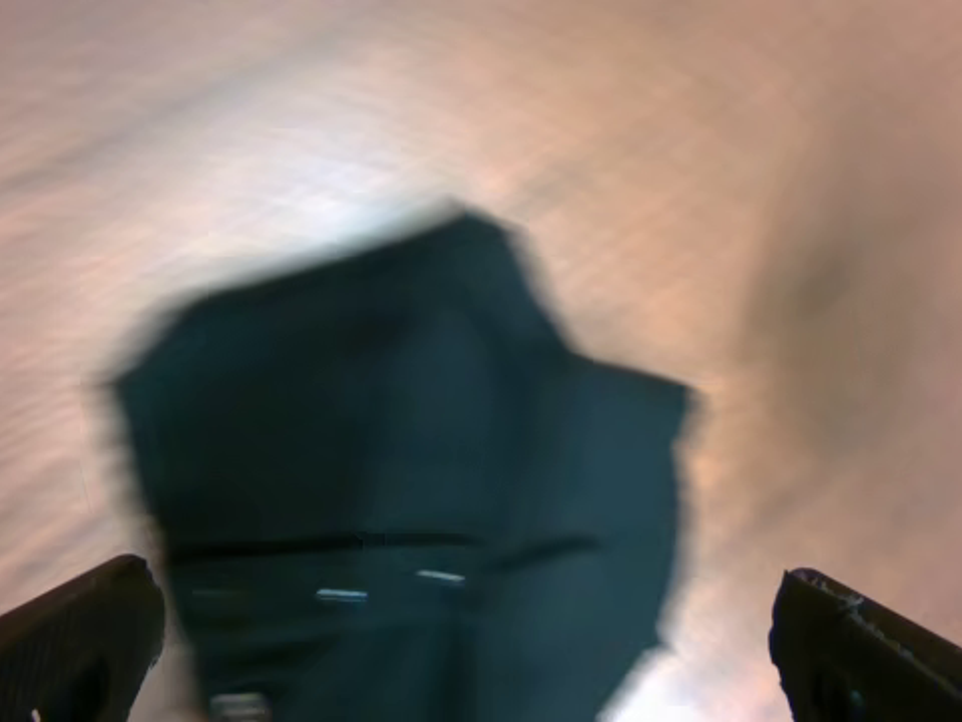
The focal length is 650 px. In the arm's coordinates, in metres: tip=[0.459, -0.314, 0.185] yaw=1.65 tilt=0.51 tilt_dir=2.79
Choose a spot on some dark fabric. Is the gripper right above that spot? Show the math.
Dark fabric: at (391, 452)
Going straight down, the gripper lands at: (365, 442)
Error right in the image ≈ 0.011 m
Error up in the image ≈ -0.004 m
Image right, in the arm's axes = (cos(yaw), sin(yaw)) = (cos(1.65), sin(1.65)) = (-0.079, 0.997)
Image up, in the arm's axes = (-sin(yaw), cos(yaw)) = (-0.997, -0.079)
Move = error right × image right + error up × image up = 0.011 × (-0.079, 0.997) + (-0.004) × (-0.997, -0.079) = (0.003, 0.011) m
New position = tip + move = (0.459, -0.314) + (0.003, 0.011) = (0.462, -0.303) m
Length of the move = √(0.003² + 0.011²) = 0.011 m
Lined up (within 0.02 m)? 0.011 < 0.02, so yes
